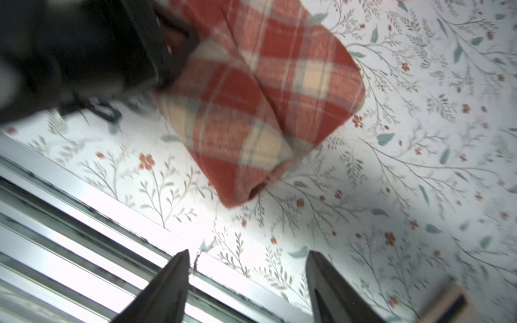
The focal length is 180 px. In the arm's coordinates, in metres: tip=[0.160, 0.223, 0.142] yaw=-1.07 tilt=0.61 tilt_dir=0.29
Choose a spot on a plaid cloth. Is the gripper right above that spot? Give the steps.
Plaid cloth: at (268, 88)
Where the gripper would land: (238, 218)
Gap right in the image ~ 0.035 m
Gap up in the image ~ 0.156 m
Image right, in the arm's axes = (cos(yaw), sin(yaw)) = (cos(-1.07), sin(-1.07)) = (0.480, -0.877)
Image up, in the arm's axes = (-sin(yaw), cos(yaw)) = (0.877, 0.480)
Move = gap right * image right + gap up * image up = 0.035 * (0.480, -0.877) + 0.156 * (0.877, 0.480) = (0.154, 0.044) m
Target = tip + move = (0.160, 0.223) + (0.154, 0.044) = (0.314, 0.267) m
Length of the move = sqrt(0.154**2 + 0.044**2) = 0.160 m
Lined up (within 0.02 m)? 0.160 >= 0.02, so no
